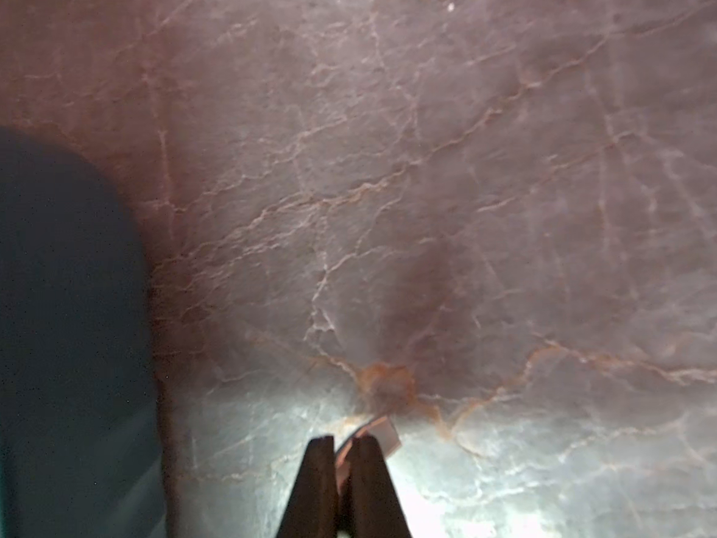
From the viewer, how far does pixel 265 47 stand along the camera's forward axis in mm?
115

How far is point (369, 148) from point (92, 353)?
0.08 meters

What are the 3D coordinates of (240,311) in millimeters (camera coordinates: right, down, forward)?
(-36, 12, 124)

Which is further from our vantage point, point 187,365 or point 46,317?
point 187,365

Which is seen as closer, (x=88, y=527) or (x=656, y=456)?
(x=88, y=527)

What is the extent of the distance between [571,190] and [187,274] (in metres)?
0.11

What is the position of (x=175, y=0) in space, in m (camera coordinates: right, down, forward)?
(-0.056, -0.076, 0.116)

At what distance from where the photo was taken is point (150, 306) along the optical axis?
0.13 m

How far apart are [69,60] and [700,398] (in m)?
0.20

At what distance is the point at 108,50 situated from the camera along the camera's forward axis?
0.12 m

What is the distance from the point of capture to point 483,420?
120mm

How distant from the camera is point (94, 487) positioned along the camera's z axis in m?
0.09

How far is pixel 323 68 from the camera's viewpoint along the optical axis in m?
0.11

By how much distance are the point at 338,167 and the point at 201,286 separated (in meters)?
0.05

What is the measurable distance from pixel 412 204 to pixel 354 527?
7.3 centimetres

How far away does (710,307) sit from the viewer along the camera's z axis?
0.11m

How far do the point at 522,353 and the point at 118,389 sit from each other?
10.5 cm

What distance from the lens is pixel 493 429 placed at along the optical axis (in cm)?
12.0

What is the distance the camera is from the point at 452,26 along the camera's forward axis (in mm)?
110

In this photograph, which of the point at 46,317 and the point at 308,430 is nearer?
the point at 46,317

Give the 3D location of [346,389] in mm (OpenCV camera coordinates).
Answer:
(-4, 32, 123)
